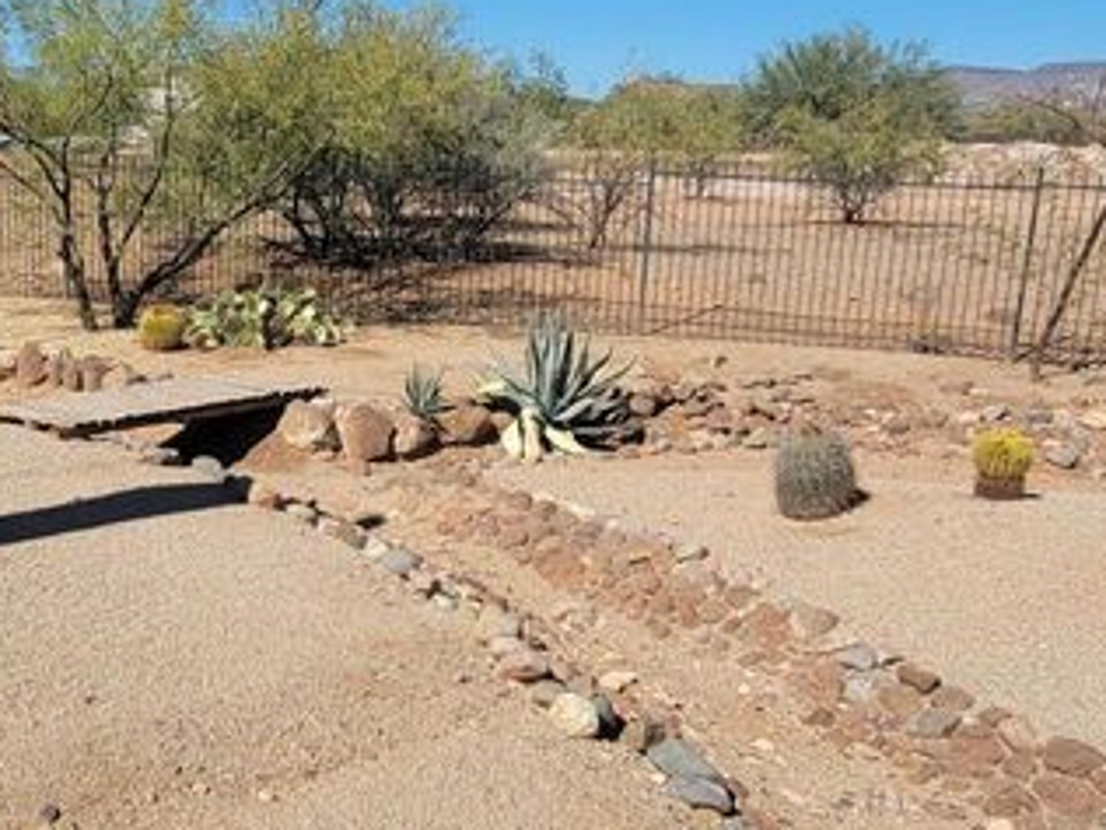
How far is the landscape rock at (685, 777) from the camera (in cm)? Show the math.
Edge pixels: (652, 741), (729, 818)
True size ≈ 38.6 cm
Apparent size = √((729 − 652)² + (818 − 741)²) = 109 px
Focal length ≈ 1360 px
Depth = focal length × true size / apparent size = 1360 × 38.6 / 109 = 481.6 cm
